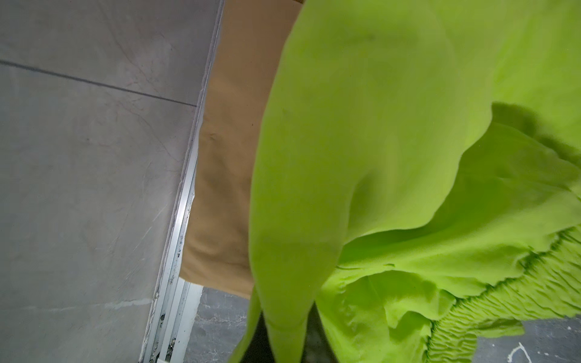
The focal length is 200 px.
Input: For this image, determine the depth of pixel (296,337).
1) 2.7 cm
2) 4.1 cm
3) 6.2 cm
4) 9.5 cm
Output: 3
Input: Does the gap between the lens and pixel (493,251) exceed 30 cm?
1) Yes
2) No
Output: 2
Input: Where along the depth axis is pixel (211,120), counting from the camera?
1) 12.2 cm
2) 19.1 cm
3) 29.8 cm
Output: 2
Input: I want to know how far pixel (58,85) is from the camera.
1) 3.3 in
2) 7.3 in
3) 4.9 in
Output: 3
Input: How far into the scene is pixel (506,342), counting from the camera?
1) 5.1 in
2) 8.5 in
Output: 2
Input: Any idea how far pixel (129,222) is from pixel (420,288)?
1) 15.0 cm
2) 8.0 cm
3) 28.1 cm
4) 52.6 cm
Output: 3
